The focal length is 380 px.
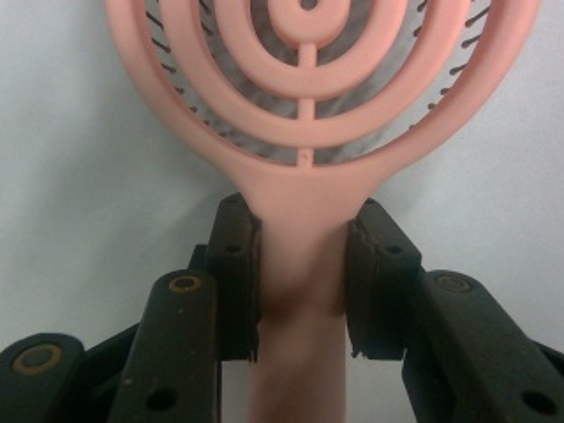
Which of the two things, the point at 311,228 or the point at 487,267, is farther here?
the point at 487,267

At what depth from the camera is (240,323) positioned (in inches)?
2.74

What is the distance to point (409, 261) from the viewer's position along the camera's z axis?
0.068 metres

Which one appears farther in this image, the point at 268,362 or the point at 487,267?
the point at 487,267

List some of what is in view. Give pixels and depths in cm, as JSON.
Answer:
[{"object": "pink brush", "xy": [311, 106], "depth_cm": 6.8}]

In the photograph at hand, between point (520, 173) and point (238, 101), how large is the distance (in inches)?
3.26

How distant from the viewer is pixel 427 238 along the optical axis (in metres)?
0.110

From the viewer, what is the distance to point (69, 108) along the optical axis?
0.101 meters

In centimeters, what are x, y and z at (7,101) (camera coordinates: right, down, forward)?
(-7.5, -3.0, 10.0)

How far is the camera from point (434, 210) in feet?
0.356

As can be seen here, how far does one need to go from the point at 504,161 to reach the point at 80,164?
0.117 meters

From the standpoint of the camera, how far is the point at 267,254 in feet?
0.259

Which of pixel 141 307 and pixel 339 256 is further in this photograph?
pixel 141 307

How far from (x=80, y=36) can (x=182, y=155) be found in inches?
1.60

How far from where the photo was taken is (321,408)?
8.7 cm

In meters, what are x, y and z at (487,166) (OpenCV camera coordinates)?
(0.055, -0.012, 0.106)

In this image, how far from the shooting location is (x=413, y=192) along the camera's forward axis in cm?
10.7

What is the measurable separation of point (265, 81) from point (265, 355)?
0.057 meters
